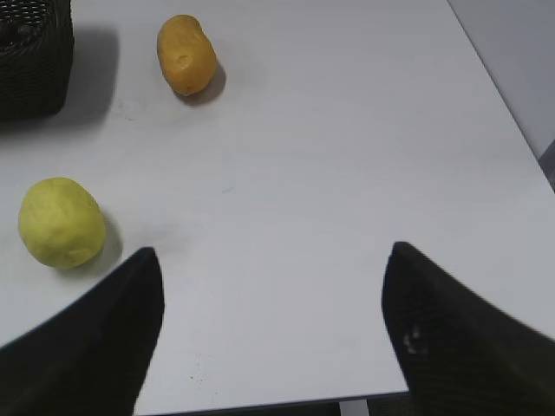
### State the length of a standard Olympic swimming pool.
A standard Olympic swimming pool is 50 metres long.

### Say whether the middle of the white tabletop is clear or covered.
The middle of the white tabletop is clear.

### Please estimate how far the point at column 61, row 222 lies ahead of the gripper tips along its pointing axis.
17.9 cm

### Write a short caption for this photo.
Gripper above two fruits on a white table

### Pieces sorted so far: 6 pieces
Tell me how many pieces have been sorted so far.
6 pieces

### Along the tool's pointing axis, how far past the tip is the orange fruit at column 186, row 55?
32.9 cm

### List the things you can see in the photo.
A white table, a yellow-green round fruit, an orange oblong fruit, part of a dark basket or container, and two dark gripper fingers.

